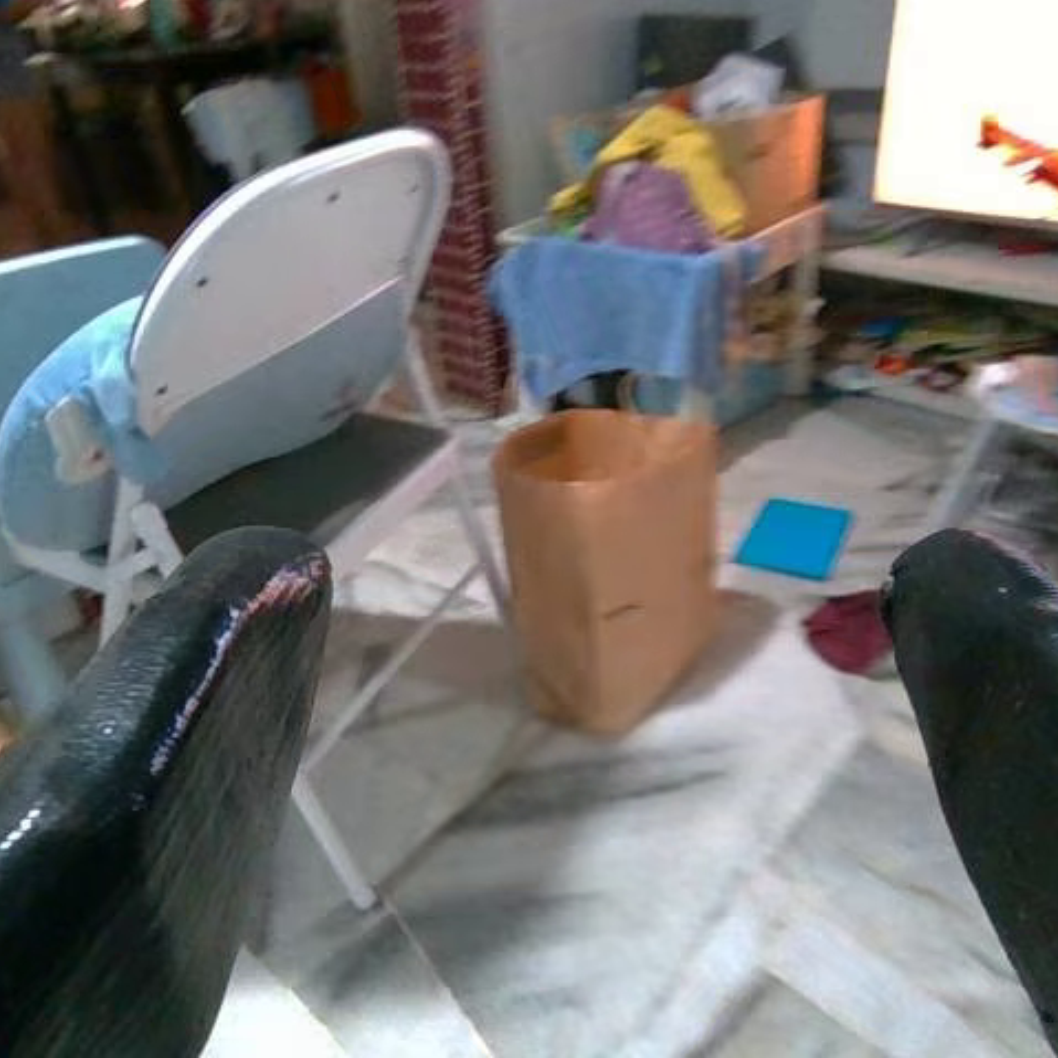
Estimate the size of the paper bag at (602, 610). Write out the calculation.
Actual size ≈ 42.1 cm
Edge pixels: (601, 732), (605, 412)
Size in the image = √((605 − 601)² + (732 − 412)²) = 320 px
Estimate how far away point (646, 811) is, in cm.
103.6
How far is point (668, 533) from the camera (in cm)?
108.5
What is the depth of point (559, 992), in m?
0.877
